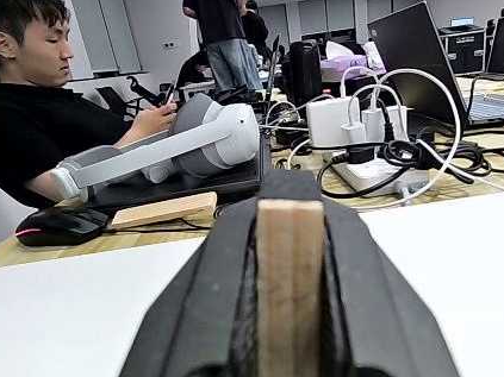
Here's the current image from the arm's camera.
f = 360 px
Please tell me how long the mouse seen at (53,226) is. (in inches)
Approximately 3.9 inches

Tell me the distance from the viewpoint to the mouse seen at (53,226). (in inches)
Approximately 16.0 inches

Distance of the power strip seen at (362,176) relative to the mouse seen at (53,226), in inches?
Approximately 14.0 inches

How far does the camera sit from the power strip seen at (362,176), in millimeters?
Approximately 424 millimeters

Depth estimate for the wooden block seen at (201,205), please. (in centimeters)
Approximately 41.2 centimeters

